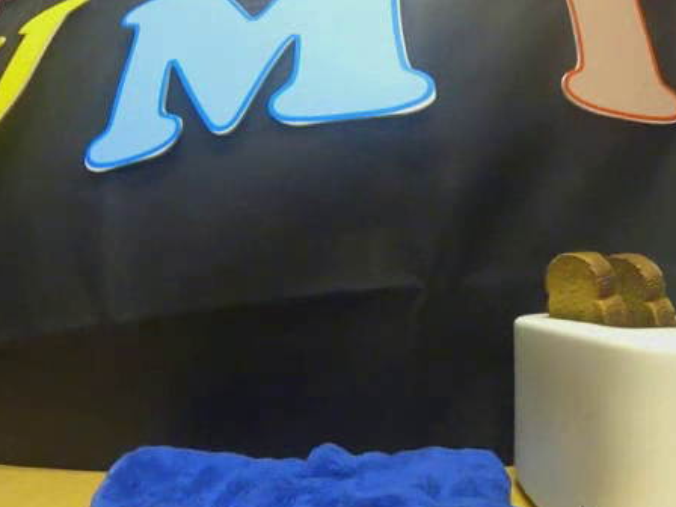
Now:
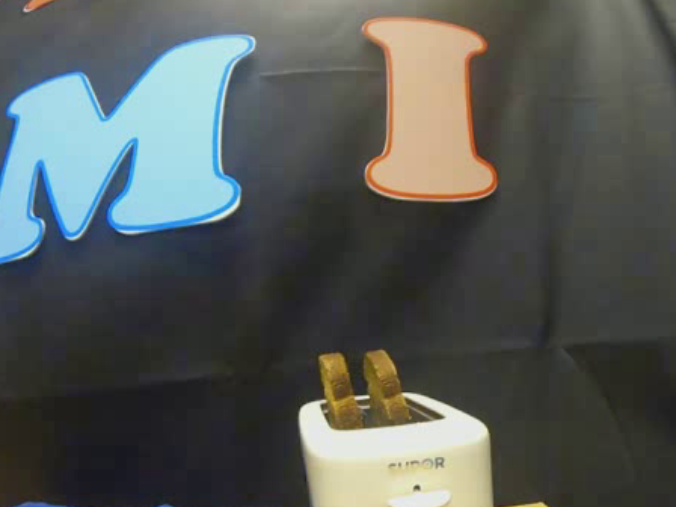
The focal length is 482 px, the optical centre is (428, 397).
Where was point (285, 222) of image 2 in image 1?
[476, 126]
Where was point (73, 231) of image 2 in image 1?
[222, 125]
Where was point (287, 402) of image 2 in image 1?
[488, 318]
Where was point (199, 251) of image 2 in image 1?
[382, 147]
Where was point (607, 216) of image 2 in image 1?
out of view
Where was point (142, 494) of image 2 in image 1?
[297, 432]
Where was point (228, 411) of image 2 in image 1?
[418, 330]
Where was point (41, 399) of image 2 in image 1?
[170, 317]
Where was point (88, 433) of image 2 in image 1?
[231, 358]
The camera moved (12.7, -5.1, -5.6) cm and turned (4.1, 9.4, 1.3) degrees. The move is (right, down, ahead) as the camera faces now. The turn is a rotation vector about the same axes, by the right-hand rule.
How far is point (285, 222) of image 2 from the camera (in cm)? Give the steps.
In image 1: (476, 126)
Lens distortion: too large to triangulate
Estimated depth ~ 44.9 cm
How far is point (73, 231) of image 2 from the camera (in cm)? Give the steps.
In image 1: (222, 125)
Lens distortion: too large to triangulate
Estimated depth ~ 38.0 cm
